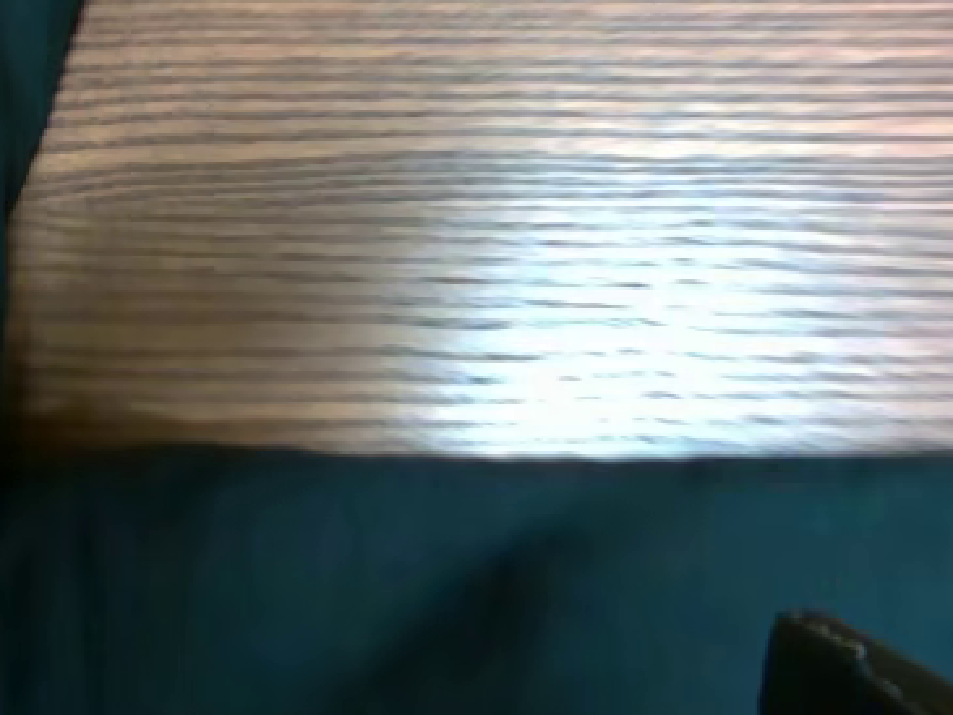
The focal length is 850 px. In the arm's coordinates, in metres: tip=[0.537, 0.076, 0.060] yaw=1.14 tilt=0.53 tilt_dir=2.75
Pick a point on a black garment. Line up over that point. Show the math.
Black garment: pixel (309, 627)
Going straight down, the gripper lands at: (384, 545)
Offset right in the image: about -0.013 m
Offset up in the image: about -0.015 m
Image right, in the arm's axes = (cos(yaw), sin(yaw)) = (cos(1.14), sin(1.14)) = (0.418, 0.909)
Image up, in the arm's axes = (-sin(yaw), cos(yaw)) = (-0.909, 0.418)
Move = offset right * image right + offset up * image up = -0.013 * (0.418, 0.909) + (-0.015) * (-0.909, 0.418) = (0.008, -0.018) m
Target = tip + move = (0.537, 0.076) + (0.008, -0.018) = (0.545, 0.058) m
Length of the move = sqrt(0.008^2 + (-0.018)^2) = 0.01970 m
Lined up before moving (within 0.02 m)? 0.01970 < 0.02, so yes
